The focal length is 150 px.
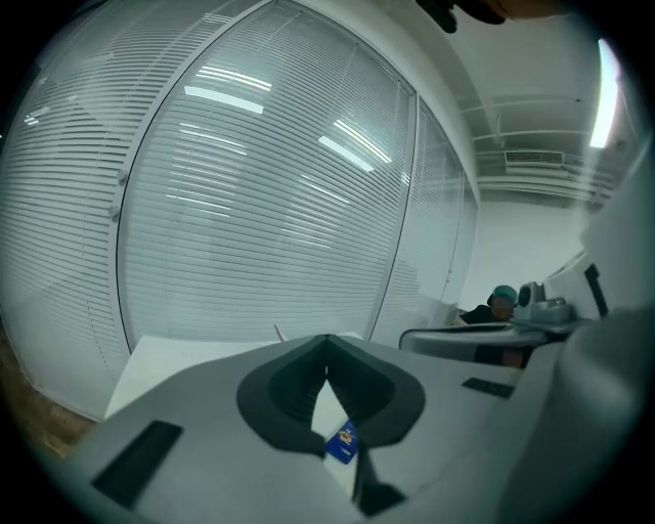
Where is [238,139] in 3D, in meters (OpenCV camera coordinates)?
(-0.252, -0.351, 0.341)

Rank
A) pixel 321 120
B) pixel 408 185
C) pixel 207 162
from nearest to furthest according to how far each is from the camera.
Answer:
pixel 207 162, pixel 321 120, pixel 408 185

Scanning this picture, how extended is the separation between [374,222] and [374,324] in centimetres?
55.0

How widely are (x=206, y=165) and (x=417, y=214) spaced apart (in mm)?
1019

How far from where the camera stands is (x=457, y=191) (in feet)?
3.902

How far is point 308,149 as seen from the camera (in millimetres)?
451

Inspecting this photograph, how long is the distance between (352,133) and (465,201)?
1.716 metres

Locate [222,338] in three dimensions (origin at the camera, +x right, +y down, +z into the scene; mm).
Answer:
(-346, 258, 425)

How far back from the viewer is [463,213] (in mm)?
1348

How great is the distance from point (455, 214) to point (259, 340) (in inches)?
72.18

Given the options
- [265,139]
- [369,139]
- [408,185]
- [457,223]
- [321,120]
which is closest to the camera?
[265,139]

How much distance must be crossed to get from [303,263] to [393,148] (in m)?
0.723

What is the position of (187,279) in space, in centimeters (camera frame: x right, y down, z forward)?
(-39.6, 5.4, 35.1)

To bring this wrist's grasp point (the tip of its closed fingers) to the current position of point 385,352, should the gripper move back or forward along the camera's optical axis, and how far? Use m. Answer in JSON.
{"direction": "back", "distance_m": 0.037}

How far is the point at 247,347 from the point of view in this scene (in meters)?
0.416

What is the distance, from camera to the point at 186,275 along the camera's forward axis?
13.69 inches

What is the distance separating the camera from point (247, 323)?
0.465 meters

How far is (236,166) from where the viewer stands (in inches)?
14.18

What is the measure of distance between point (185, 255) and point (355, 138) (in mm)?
728

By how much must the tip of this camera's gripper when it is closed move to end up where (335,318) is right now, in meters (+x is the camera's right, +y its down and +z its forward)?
(0.031, 0.207, 0.557)

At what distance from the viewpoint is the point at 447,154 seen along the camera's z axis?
999 mm

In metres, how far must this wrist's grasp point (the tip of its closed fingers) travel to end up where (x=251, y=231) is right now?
0.414

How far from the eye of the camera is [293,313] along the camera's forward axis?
1.808 feet

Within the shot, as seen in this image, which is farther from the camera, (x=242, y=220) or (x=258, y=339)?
(x=258, y=339)

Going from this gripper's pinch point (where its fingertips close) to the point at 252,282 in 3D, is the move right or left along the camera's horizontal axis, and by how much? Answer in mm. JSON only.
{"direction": "left", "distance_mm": 241}

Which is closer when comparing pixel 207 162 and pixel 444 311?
pixel 207 162

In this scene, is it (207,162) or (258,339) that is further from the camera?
(258,339)
